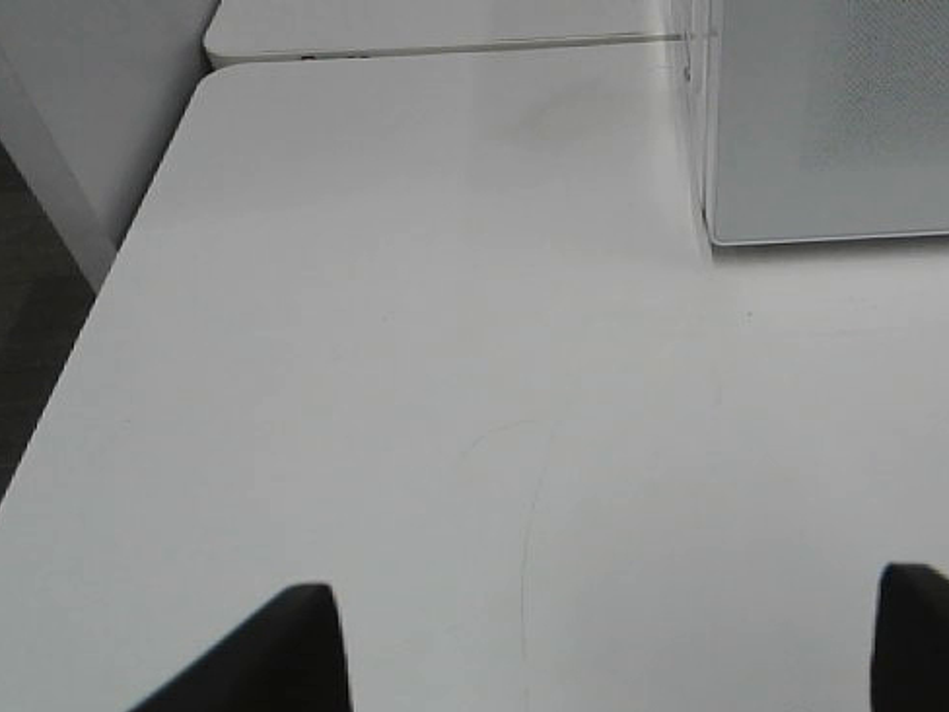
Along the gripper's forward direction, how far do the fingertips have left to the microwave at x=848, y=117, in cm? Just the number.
38
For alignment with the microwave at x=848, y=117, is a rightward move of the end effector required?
yes
